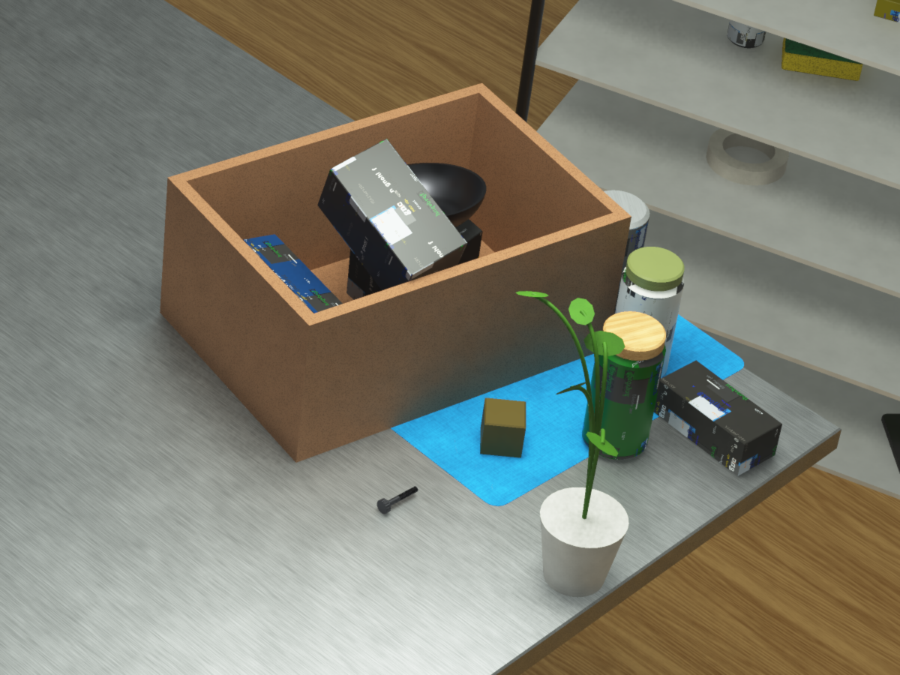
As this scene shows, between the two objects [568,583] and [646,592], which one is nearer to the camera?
[568,583]

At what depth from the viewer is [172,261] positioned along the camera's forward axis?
2906 millimetres

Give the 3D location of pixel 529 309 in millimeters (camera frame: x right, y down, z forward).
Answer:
(79, -28, 2882)

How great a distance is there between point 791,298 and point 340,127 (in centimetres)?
139.4

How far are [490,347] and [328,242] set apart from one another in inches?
9.84

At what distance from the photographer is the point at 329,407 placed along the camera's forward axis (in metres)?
2.789

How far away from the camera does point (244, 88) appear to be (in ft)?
10.815

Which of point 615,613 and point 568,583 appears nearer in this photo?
point 568,583

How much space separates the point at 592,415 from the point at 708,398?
0.319 meters

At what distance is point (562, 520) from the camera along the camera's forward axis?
2674 mm

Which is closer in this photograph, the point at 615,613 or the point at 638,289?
the point at 638,289

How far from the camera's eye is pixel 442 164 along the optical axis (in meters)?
2.972

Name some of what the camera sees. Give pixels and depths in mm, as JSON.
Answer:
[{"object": "bolt", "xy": [387, 504], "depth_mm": 2757}, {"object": "box", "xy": [717, 418], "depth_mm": 2862}]

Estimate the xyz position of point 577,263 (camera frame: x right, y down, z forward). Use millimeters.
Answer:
(126, -73, 2884)

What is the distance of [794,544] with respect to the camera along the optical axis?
4.055 m

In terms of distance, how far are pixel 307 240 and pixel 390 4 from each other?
207.5cm

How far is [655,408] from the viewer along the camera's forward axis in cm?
291.9

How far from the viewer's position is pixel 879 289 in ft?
13.026
